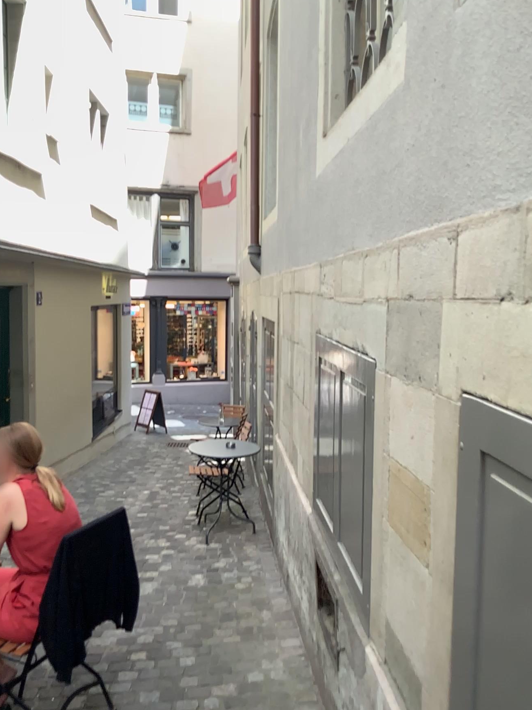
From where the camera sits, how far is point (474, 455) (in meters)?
1.20

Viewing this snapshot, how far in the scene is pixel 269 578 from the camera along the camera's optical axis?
422 centimetres

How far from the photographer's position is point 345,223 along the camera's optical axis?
2.44 m

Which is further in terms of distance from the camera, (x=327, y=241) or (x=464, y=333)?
(x=327, y=241)

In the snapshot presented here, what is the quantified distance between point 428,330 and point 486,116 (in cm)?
48

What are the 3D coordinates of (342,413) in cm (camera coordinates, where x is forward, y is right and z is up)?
(244, 29, -22)

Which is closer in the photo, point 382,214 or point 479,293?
point 479,293

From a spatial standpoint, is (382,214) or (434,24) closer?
(434,24)

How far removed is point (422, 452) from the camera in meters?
1.52

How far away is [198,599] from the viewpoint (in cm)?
393

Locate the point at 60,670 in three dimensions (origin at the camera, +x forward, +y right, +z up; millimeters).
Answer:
(2378, -753, -1158)

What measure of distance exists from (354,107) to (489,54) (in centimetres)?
119

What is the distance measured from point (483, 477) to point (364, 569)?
99cm

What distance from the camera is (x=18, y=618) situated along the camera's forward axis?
249 cm

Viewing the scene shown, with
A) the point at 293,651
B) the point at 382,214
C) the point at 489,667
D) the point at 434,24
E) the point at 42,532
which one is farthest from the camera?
the point at 293,651

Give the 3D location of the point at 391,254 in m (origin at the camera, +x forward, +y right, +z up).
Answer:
(1.79, 0.35, 0.28)

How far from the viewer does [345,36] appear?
281 cm

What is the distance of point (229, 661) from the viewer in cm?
312

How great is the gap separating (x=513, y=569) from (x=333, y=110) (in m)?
2.28

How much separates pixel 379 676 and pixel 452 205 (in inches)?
52.0

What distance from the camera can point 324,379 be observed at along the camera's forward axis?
2.85 metres

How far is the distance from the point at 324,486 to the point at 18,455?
1.26m

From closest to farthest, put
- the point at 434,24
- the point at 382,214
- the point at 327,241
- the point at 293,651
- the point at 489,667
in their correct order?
the point at 489,667
the point at 434,24
the point at 382,214
the point at 327,241
the point at 293,651
